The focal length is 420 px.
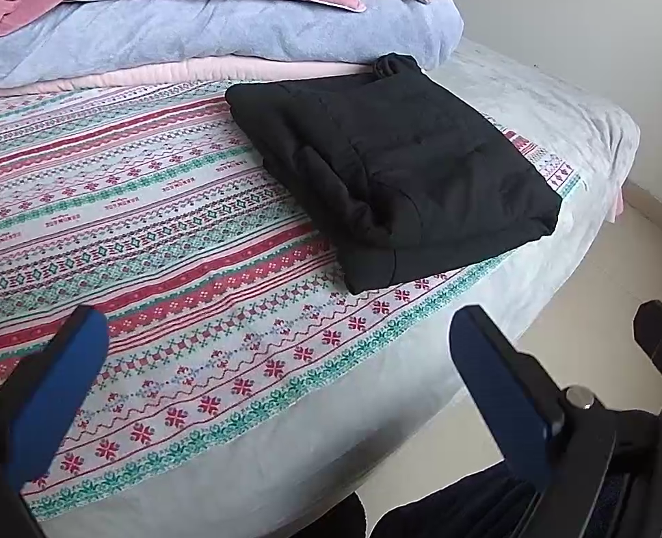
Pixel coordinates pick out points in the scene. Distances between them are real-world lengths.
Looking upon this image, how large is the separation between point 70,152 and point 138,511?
468mm

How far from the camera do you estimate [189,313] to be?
1.142 feet

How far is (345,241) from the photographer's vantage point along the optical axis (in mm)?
368

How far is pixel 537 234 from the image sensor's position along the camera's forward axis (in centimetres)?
42.4

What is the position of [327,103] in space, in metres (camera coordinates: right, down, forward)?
(-0.002, -0.212, 0.515)

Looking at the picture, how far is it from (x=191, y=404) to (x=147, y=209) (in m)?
0.239

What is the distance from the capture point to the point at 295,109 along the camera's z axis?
0.509 metres

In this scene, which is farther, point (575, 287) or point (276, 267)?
point (575, 287)

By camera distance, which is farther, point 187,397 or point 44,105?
point 44,105

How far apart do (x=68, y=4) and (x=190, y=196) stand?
44.6 centimetres

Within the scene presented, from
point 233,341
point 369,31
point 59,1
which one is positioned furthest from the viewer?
point 369,31

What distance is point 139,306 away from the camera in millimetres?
345

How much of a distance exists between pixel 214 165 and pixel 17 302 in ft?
0.957

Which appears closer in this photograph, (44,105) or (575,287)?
(44,105)

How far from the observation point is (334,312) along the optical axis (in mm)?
369

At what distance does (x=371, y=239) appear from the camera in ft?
1.138

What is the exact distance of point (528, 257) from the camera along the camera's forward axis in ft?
1.483

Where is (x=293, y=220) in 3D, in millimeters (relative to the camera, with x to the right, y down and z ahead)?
(-41, -53, 450)

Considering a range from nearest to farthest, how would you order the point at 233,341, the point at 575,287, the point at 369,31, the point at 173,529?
1. the point at 173,529
2. the point at 233,341
3. the point at 369,31
4. the point at 575,287

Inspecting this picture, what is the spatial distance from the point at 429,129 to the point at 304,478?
1.371 ft

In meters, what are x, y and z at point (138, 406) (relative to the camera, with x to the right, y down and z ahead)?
(-0.138, 0.107, 0.279)

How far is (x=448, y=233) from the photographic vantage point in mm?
361

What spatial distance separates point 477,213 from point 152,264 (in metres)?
0.310
